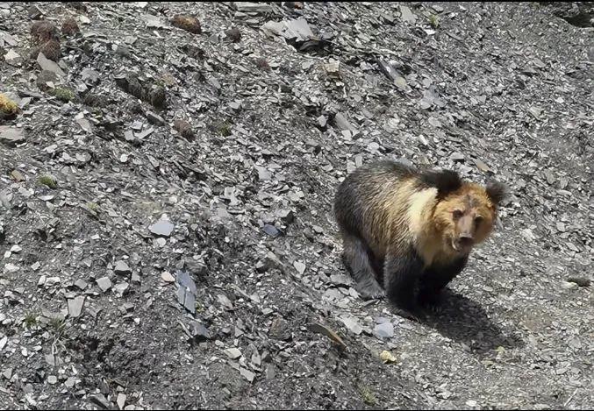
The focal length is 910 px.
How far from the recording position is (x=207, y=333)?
31.1ft

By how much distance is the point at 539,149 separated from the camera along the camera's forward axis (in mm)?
16234

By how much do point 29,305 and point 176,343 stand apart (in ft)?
5.36

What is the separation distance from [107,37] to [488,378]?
25.5 ft

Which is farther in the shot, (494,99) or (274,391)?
(494,99)

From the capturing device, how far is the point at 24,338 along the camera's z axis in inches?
363

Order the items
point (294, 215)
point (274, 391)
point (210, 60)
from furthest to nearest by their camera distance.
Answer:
point (210, 60)
point (294, 215)
point (274, 391)

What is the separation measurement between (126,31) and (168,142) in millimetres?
2826

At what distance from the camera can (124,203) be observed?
35.9ft

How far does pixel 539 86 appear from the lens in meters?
17.7

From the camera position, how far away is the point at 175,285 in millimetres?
9891

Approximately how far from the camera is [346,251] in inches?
468

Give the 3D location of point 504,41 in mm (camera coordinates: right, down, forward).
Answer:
(4309, -3400, 18781)

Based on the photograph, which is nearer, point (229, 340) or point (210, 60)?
point (229, 340)

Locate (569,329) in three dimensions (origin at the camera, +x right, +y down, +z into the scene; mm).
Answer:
(3437, 1569, 11414)

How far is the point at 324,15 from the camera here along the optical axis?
17.0 m

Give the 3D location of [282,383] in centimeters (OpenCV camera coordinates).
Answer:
(-15, 182, 925)

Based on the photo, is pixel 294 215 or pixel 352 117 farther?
pixel 352 117

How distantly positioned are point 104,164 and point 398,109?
591cm

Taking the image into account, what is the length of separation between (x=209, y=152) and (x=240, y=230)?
2019mm

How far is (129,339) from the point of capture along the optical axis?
9.25 meters

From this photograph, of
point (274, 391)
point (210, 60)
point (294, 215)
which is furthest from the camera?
point (210, 60)

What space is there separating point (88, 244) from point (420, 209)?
154 inches
